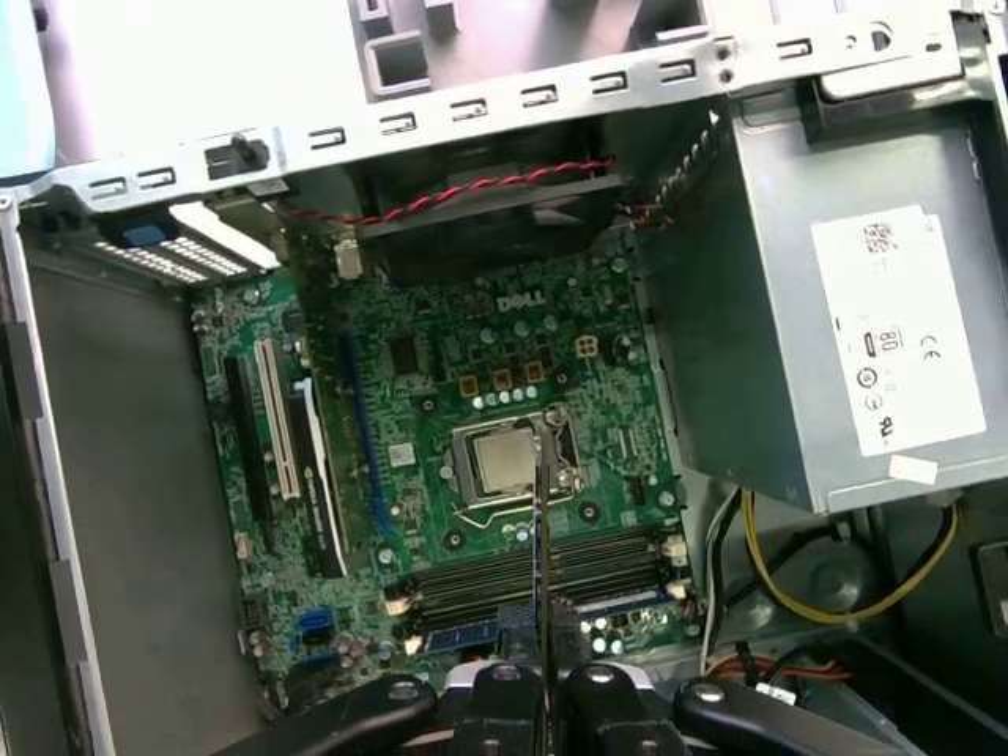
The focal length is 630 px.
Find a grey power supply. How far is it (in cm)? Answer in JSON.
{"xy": [882, 315], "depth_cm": 20.4}
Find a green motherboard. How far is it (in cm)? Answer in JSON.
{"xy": [473, 364], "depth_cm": 34.4}
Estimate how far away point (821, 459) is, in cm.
20.3
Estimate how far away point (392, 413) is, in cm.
34.4
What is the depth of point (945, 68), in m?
0.194
